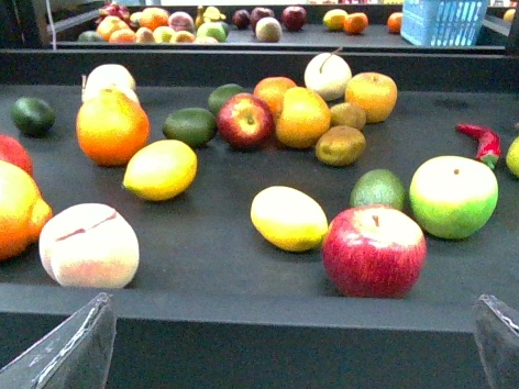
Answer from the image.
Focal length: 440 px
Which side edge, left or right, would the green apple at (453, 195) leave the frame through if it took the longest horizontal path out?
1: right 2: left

2: left

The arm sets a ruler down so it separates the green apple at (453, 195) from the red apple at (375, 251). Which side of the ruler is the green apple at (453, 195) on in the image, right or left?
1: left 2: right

2: right

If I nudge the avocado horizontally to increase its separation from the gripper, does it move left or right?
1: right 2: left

1: right

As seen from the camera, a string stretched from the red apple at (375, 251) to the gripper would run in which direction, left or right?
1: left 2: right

1: left

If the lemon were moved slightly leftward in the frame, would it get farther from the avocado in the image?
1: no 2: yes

2: yes

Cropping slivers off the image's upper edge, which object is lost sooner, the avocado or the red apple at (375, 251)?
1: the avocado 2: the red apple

1: the avocado

